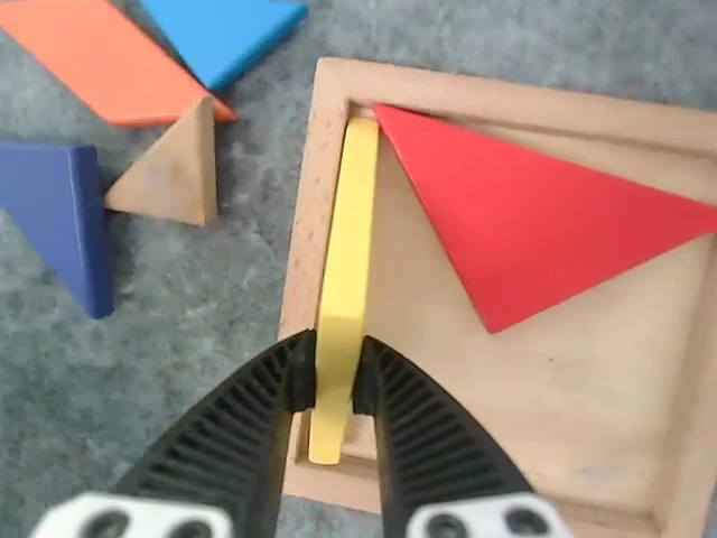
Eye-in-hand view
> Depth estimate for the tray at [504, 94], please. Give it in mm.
131 millimetres.
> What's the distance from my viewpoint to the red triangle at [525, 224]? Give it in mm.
132 millimetres.
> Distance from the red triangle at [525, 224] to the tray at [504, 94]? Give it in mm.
34 millimetres.
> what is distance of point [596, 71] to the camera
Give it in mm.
137 millimetres.
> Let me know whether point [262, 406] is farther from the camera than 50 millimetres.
Yes.
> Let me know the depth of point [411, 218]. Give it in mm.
140 millimetres.
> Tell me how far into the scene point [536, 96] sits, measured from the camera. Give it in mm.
130 millimetres.
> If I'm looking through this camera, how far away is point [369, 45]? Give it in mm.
142 millimetres.
